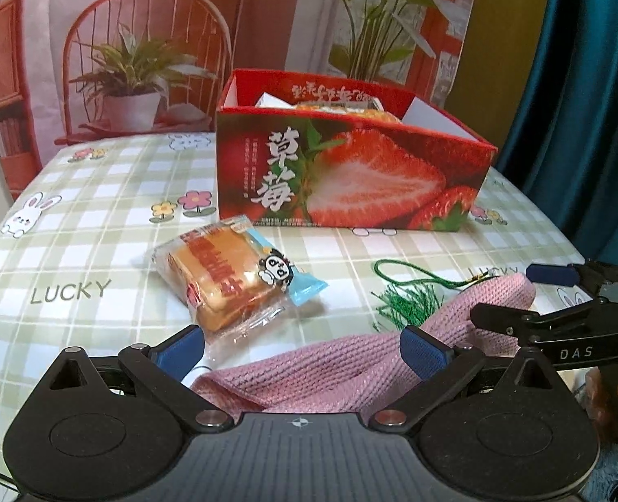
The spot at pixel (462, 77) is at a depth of 60 cm.
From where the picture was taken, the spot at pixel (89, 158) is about 40 cm away.
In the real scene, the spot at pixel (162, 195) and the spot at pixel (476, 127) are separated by 79 cm, point to point.
